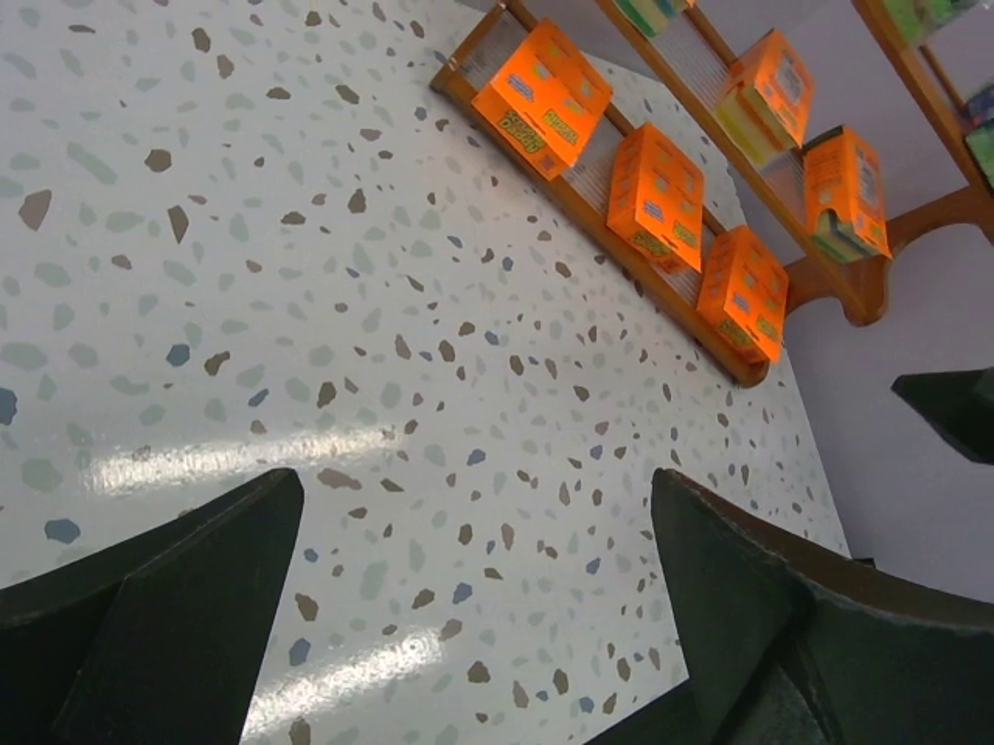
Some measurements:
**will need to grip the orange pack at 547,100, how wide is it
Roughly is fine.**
103 mm

